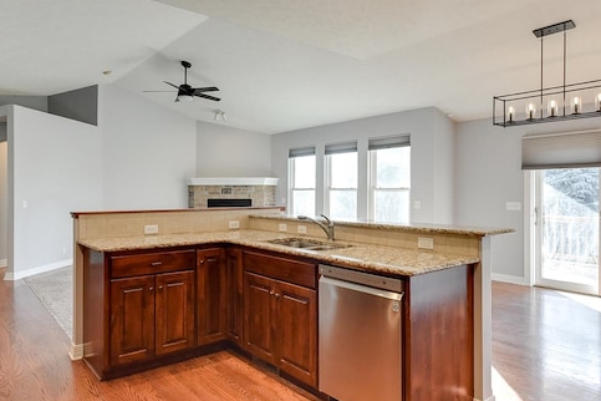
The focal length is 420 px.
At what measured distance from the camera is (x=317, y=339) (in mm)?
2585

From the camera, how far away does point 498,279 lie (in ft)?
20.1

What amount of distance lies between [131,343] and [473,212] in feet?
16.6

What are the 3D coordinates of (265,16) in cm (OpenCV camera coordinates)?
(-26, -139, 313)

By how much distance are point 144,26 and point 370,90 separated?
294 cm

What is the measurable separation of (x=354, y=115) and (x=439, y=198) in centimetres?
196

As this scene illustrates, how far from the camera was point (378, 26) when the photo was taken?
3.34 metres

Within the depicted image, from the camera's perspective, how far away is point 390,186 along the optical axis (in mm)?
6781

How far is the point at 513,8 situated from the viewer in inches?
125

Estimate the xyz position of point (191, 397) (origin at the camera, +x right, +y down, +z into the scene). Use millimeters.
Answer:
(-689, 1241, 2722)

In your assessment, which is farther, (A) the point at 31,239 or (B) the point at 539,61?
(A) the point at 31,239

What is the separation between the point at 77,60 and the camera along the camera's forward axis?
572 centimetres

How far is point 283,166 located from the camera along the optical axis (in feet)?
29.1

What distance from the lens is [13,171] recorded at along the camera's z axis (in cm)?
601

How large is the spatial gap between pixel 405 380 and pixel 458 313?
0.52m

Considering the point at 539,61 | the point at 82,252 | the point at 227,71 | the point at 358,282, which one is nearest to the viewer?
the point at 358,282

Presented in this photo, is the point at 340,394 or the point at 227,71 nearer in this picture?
the point at 340,394

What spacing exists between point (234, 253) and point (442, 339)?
5.55 ft

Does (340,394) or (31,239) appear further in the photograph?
(31,239)

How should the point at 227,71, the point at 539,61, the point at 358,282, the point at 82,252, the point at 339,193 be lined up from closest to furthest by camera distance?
the point at 358,282, the point at 82,252, the point at 539,61, the point at 227,71, the point at 339,193

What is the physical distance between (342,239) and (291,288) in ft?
2.33

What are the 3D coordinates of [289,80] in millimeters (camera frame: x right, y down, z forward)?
(-152, -1674, 5775)

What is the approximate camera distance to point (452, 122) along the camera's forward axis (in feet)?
21.0
